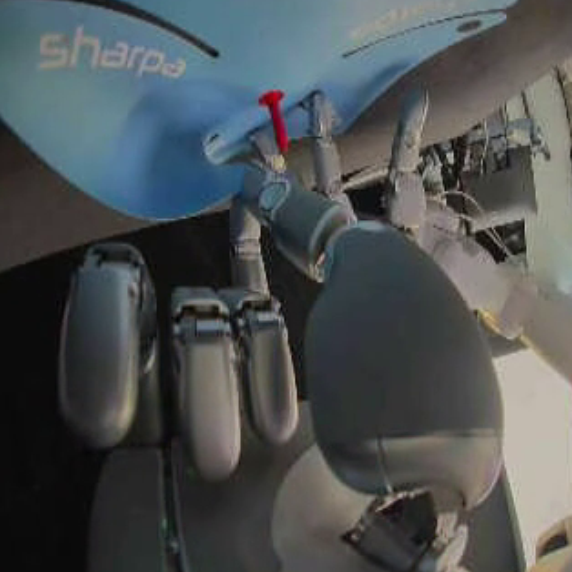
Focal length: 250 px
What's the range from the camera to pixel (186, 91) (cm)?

9.6

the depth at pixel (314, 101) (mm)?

150

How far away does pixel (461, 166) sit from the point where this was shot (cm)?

69.7

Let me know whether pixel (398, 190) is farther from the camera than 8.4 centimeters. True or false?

true

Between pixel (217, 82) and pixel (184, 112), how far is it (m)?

0.023

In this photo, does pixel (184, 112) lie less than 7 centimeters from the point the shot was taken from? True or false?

false

